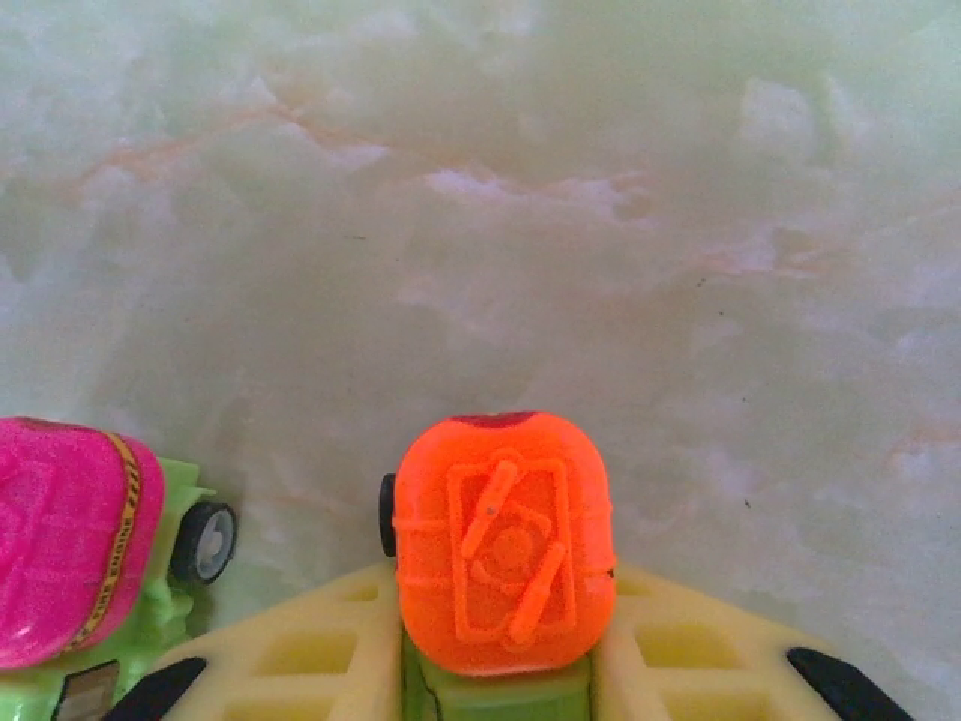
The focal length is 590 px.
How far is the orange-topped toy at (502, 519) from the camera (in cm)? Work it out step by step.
Physical size ≈ 2.8 cm
Edges: (494, 415), (514, 671)
Size in pixels = √((514 − 494)² + (671 − 415)²) = 257 px
Distance from the camera = focal length × physical size / size in pixels = 590 × 2.8 / 257 = 6.4 cm
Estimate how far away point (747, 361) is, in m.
0.102
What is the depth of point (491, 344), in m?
0.103
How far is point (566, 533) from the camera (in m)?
0.064
